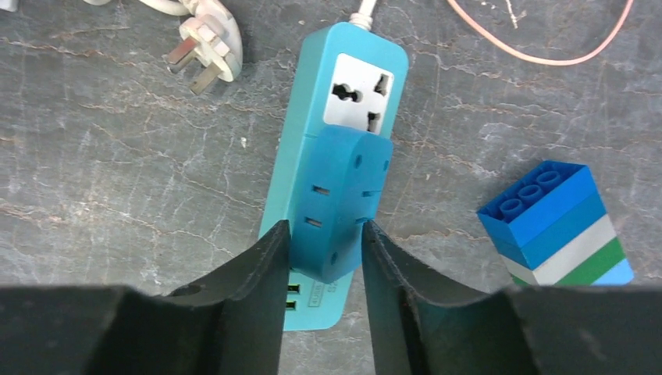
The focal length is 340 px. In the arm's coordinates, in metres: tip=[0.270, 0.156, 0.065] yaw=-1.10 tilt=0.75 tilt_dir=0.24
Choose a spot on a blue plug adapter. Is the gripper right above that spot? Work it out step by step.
Blue plug adapter: at (339, 195)
Where the gripper would land: (325, 226)
Offset right in the picture: about 0.002 m
Offset up in the picture: about 0.017 m
Picture right, in the arm's axes = (cos(yaw), sin(yaw)) = (cos(-1.10), sin(-1.10)) = (0.454, -0.891)
Picture up, in the arm's axes = (-sin(yaw), cos(yaw)) = (0.891, 0.454)
Move = offset right * picture right + offset up * picture up = 0.002 * (0.454, -0.891) + 0.017 * (0.891, 0.454) = (0.016, 0.006) m
New position = tip + move = (0.270, 0.156) + (0.016, 0.006) = (0.286, 0.162) m
Distance to move = sqrt(0.016^2 + 0.006^2) = 0.017 m
Lined up (within 0.02 m)? 0.017 < 0.02, so yes
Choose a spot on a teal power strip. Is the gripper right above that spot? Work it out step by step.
Teal power strip: at (350, 55)
Where the gripper would land: (325, 226)
Offset right in the picture: about 0.014 m
Offset up in the picture: about 0.076 m
Picture right, in the arm's axes = (cos(yaw), sin(yaw)) = (cos(-1.10), sin(-1.10)) = (0.454, -0.891)
Picture up, in the arm's axes = (-sin(yaw), cos(yaw)) = (0.891, 0.454)
Move = offset right * picture right + offset up * picture up = 0.014 * (0.454, -0.891) + 0.076 * (0.891, 0.454) = (0.074, 0.022) m
New position = tip + move = (0.270, 0.156) + (0.074, 0.022) = (0.344, 0.178) m
Distance to move = sqrt(0.074^2 + 0.022^2) = 0.077 m
Lined up (within 0.02 m)? 0.077 >= 0.02, so no
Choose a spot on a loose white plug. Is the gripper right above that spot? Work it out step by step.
Loose white plug: at (205, 55)
Where the gripper would land: (325, 226)
Offset right in the picture: about -0.053 m
Offset up in the picture: about 0.080 m
Picture right, in the arm's axes = (cos(yaw), sin(yaw)) = (cos(-1.10), sin(-1.10)) = (0.454, -0.891)
Picture up, in the arm's axes = (-sin(yaw), cos(yaw)) = (0.891, 0.454)
Move = offset right * picture right + offset up * picture up = -0.053 * (0.454, -0.891) + 0.080 * (0.891, 0.454) = (0.047, 0.084) m
New position = tip + move = (0.270, 0.156) + (0.047, 0.084) = (0.317, 0.240) m
Distance to move = sqrt(0.047^2 + 0.084^2) = 0.096 m
Lined up (within 0.02 m)? 0.096 >= 0.02, so no
